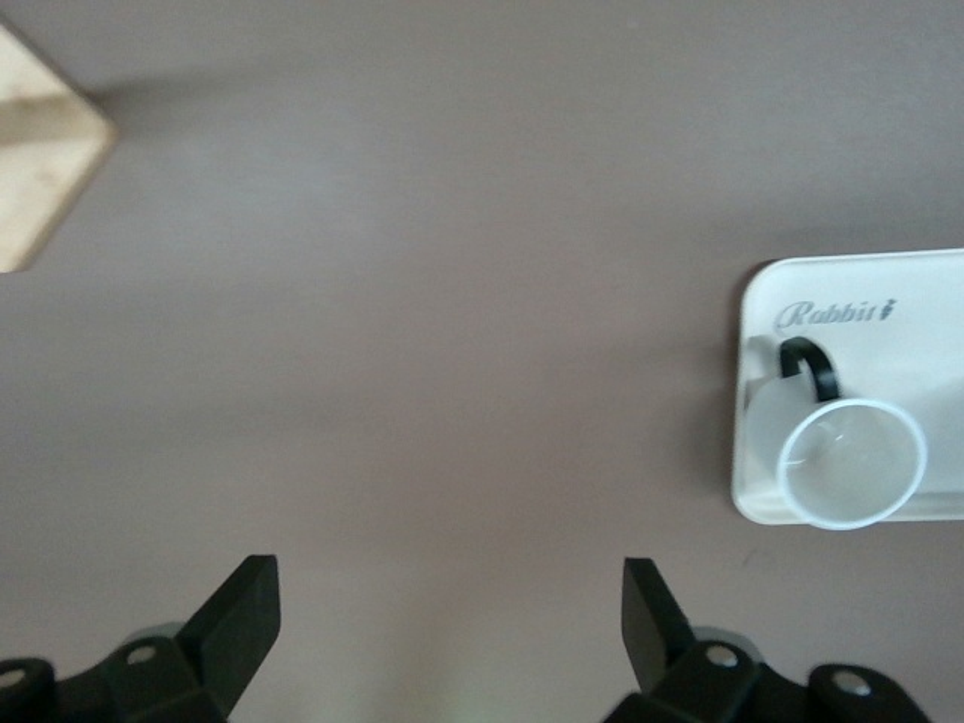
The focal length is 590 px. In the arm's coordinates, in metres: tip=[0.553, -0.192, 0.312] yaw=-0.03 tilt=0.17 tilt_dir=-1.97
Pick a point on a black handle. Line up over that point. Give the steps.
Black handle: pixel (799, 350)
Spot straight below the gripper: (498, 348)
Error right in the image ≈ 0.210 m
Error up in the image ≈ 0.009 m
Image right, in the arm's axes = (cos(yaw), sin(yaw)) = (cos(-0.03), sin(-0.03)) = (1.000, -0.030)
Image up, in the arm's axes = (-sin(yaw), cos(yaw)) = (0.030, 1.000)
Move = error right × image right + error up × image up = 0.210 × (1.000, -0.030) + 0.009 × (0.030, 1.000) = (0.210, 0.003) m
Target = tip + move = (0.553, -0.192) + (0.210, 0.003) = (0.763, -0.189) m
Length of the move = √(0.210² + 0.003²) = 0.210 m
Already lined up (within 0.02 m)? 0.210 ≥ 0.02, so no
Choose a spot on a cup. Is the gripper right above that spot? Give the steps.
Cup: pixel (845, 458)
Spot straight below the gripper: (498, 348)
Error right in the image ≈ 0.272 m
Error up in the image ≈ -0.086 m
Image right, in the arm's axes = (cos(yaw), sin(yaw)) = (cos(-0.03), sin(-0.03)) = (1.000, -0.030)
Image up, in the arm's axes = (-sin(yaw), cos(yaw)) = (0.030, 1.000)
Move = error right × image right + error up × image up = 0.272 × (1.000, -0.030) + (-0.086) × (0.030, 1.000) = (0.269, -0.094) m
Target = tip + move = (0.553, -0.192) + (0.269, -0.094) = (0.822, -0.286) m
Length of the move = √(0.269² + (-0.094)²) = 0.285 m
Lined up (within 0.02 m)? 0.285 ≥ 0.02, so no
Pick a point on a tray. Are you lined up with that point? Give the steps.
Tray: pixel (884, 312)
Spot straight below the gripper: (498, 348)
Error right in the image ≈ 0.297 m
Error up in the image ≈ 0.026 m
Image right, in the arm's axes = (cos(yaw), sin(yaw)) = (cos(-0.03), sin(-0.03)) = (1.000, -0.030)
Image up, in the arm's axes = (-sin(yaw), cos(yaw)) = (0.030, 1.000)
Move = error right × image right + error up × image up = 0.297 × (1.000, -0.030) + 0.026 × (0.030, 1.000) = (0.298, 0.017) m
Target = tip + move = (0.553, -0.192) + (0.298, 0.017) = (0.851, -0.175) m
Length of the move = √(0.298² + 0.017²) = 0.298 m
Lined up (within 0.02 m)? 0.298 ≥ 0.02, so no
